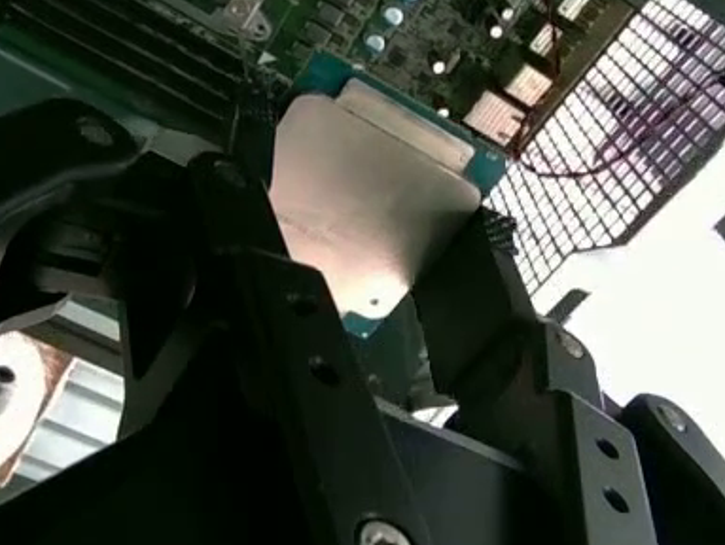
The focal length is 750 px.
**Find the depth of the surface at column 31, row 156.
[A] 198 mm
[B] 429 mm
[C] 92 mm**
[C]

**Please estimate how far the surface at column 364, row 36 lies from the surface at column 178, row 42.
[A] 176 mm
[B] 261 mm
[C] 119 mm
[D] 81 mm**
[D]

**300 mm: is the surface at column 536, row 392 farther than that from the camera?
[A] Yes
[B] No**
[B]

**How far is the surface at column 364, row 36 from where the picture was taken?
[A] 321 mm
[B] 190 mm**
[A]

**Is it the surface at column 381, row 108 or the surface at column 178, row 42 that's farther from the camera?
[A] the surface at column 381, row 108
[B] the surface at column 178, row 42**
[B]

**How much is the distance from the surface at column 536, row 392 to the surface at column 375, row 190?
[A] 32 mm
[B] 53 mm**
[B]

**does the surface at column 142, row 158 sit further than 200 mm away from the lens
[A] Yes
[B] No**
[B]

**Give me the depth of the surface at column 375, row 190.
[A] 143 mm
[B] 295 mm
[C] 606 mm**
[A]

